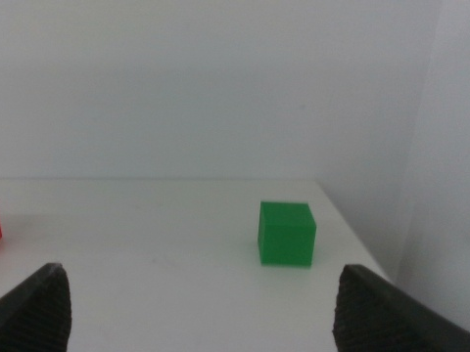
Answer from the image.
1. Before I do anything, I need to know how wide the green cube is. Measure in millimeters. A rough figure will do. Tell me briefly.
Just about 54 mm.
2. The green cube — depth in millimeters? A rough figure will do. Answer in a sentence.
It's 429 mm away.
